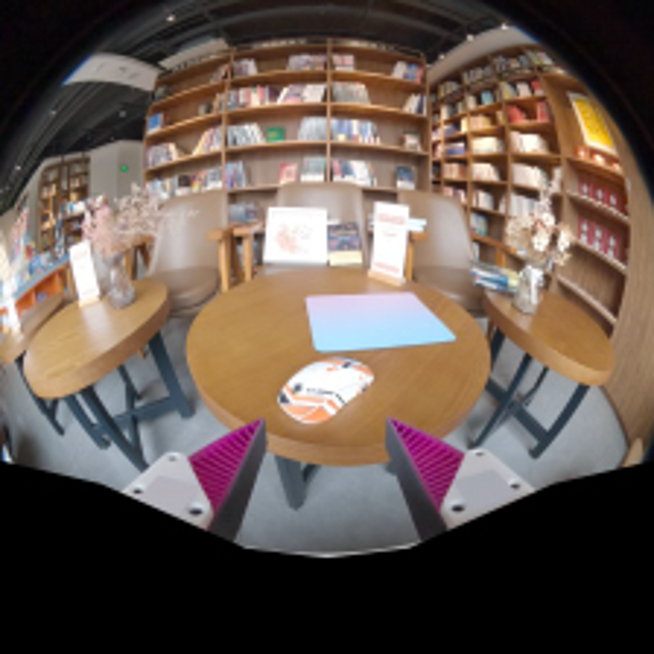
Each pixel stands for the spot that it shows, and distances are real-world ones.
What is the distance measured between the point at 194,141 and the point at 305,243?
1.833 meters

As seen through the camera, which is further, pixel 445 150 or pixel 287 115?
pixel 445 150

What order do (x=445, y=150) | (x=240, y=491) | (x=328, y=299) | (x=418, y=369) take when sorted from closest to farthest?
(x=240, y=491) < (x=418, y=369) < (x=328, y=299) < (x=445, y=150)

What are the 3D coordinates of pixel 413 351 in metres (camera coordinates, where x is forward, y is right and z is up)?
(0.402, 0.140, -0.042)

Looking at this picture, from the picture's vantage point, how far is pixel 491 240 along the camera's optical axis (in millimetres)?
1189

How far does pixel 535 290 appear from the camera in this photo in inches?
19.89

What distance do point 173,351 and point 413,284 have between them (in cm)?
120.7

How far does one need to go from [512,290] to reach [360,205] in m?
0.835

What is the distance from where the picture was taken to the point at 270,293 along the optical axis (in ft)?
1.934

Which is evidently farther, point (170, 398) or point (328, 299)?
point (170, 398)

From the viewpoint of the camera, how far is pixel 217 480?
8.4 cm

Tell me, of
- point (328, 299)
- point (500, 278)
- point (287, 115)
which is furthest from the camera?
point (287, 115)

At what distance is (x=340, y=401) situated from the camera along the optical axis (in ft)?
0.970

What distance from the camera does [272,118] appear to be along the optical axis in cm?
165.1

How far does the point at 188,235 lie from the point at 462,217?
4.932 ft

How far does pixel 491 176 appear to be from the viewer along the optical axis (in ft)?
6.603

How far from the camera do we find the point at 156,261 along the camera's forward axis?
110.3cm

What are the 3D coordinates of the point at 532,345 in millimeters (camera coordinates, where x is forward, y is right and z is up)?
(445, 476, -46)

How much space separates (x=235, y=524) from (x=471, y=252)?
1528 mm

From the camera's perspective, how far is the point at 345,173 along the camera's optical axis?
179.1 centimetres

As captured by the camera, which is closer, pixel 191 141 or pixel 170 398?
pixel 170 398

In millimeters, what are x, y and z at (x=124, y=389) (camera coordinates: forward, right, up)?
(901, -979, -307)

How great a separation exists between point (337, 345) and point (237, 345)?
16.2 centimetres
